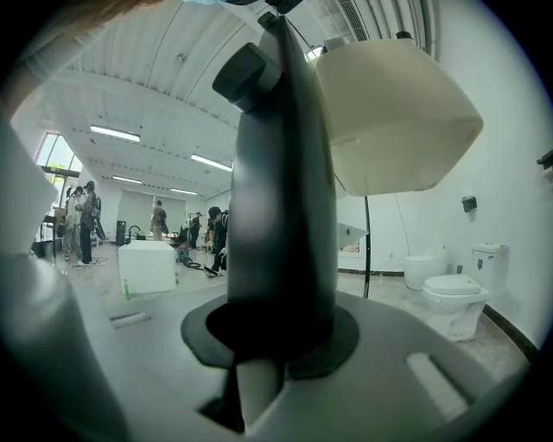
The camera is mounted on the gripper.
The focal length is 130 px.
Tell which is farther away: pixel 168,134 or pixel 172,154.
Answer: Of the two, pixel 168,134 and pixel 172,154, the farther is pixel 172,154.
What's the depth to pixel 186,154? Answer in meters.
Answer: Pixel 186,154 has a depth from the camera of 2.79 m.
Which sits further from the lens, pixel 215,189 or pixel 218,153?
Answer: Of pixel 218,153 and pixel 215,189, the one with the larger depth is pixel 215,189.
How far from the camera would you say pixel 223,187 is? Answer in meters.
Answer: The depth of pixel 223,187 is 5.22 m.
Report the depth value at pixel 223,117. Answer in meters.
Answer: Measured from the camera, pixel 223,117 is 1.88 m away.
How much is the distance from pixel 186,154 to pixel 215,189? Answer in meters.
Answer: The 3D distance between pixel 186,154 and pixel 215,189 comes to 2.50 m.
